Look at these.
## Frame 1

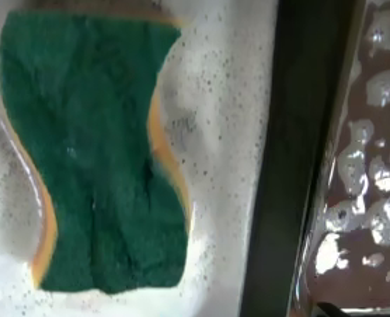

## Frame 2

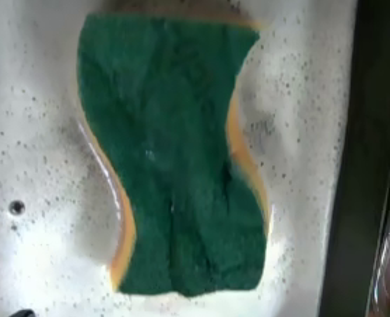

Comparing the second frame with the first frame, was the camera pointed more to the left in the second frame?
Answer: yes
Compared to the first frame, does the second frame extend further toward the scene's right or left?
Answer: left
